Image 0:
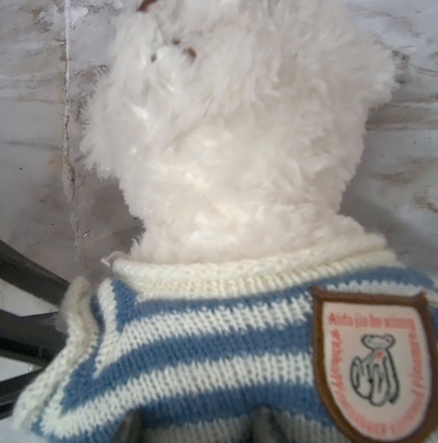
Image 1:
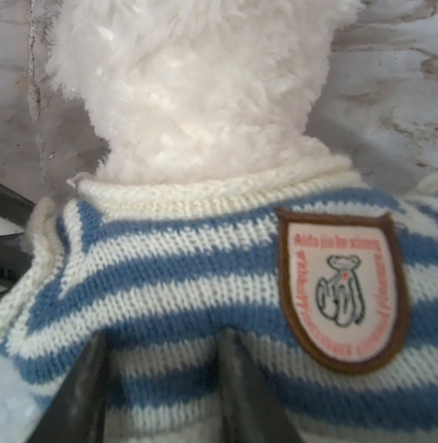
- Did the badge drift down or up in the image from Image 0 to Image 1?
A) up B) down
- A) up
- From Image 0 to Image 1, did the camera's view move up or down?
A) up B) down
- B) down
